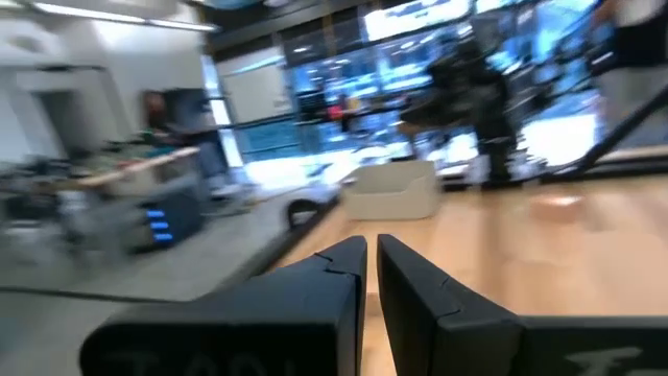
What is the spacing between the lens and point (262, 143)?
15.965ft

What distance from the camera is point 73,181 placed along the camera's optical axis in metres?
3.009

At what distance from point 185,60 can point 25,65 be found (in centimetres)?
170.6

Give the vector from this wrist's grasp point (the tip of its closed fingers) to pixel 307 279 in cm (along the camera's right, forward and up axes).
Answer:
(-1.6, -3.8, 0.1)

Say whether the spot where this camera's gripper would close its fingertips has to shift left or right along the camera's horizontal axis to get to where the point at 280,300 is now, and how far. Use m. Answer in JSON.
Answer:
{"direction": "left", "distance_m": 0.020}

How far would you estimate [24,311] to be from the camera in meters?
2.638

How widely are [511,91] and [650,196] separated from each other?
276 millimetres

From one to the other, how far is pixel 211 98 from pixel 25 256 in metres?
2.896

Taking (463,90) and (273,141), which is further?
(273,141)

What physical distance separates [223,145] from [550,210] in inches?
183.41

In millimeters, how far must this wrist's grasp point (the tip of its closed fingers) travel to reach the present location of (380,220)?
566

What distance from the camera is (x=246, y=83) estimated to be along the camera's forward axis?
4694 mm

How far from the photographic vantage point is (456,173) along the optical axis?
0.779 metres

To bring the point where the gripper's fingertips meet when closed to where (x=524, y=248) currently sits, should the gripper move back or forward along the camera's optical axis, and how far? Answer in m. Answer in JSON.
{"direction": "forward", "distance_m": 0.353}

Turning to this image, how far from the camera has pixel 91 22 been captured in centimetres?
376.7

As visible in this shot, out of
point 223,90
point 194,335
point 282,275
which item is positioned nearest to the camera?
point 194,335

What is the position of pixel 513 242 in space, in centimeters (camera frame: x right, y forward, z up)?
(25.1, 48.1, -7.3)

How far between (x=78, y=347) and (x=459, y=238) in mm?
2438

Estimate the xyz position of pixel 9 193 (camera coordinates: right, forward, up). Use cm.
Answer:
(-330.4, 337.9, -2.0)

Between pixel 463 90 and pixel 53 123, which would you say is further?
pixel 53 123

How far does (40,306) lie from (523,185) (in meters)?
3.507

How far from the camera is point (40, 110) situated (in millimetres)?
3377

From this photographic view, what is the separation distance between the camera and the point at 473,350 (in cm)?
4.4

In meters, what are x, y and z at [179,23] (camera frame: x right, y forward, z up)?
(-2.099, 4.442, 2.230)

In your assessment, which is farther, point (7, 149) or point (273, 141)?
point (273, 141)

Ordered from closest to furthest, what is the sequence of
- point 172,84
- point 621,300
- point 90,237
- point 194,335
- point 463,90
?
point 194,335
point 621,300
point 463,90
point 90,237
point 172,84

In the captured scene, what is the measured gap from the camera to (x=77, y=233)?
3296mm
